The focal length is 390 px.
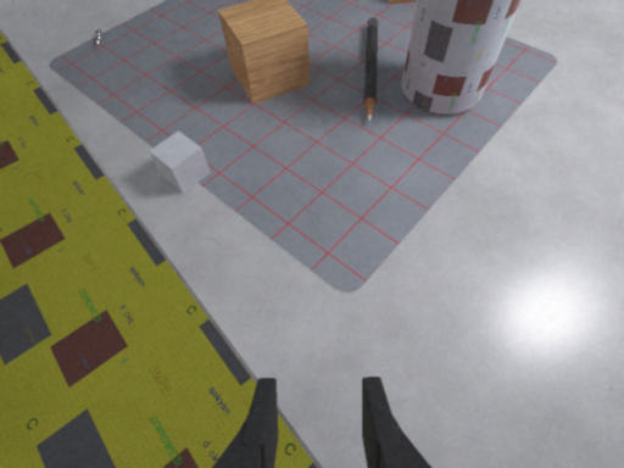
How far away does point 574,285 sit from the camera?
233mm

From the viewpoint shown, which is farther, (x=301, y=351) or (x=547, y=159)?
(x=547, y=159)

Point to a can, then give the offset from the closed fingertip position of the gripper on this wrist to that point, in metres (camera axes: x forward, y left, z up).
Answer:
(453, 51), offset (0.148, -0.094, 0.176)

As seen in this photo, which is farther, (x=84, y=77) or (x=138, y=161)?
(x=84, y=77)

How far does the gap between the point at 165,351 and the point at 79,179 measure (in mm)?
611

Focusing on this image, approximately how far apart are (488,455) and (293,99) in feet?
0.924

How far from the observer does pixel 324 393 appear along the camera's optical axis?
20.5cm

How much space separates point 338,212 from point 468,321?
0.347 ft

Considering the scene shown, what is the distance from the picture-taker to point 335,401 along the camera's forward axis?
0.666ft

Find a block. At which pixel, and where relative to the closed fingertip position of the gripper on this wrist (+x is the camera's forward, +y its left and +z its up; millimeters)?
(266, 48), offset (177, 37, 193)

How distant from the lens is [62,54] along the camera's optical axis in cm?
37.5

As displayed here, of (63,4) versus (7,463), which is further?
(7,463)

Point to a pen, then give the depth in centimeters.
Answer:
[371, 67], 33.3 centimeters

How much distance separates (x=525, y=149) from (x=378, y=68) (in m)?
0.143

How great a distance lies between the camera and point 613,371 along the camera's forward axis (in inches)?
8.15

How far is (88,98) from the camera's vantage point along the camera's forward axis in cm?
34.0

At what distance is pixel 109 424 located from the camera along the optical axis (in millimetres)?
785

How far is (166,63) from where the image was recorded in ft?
1.188

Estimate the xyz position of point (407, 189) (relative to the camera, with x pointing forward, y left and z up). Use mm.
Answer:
(276, -68, 31)

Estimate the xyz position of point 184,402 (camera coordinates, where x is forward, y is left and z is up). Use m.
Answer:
(0.803, 0.262, -0.348)
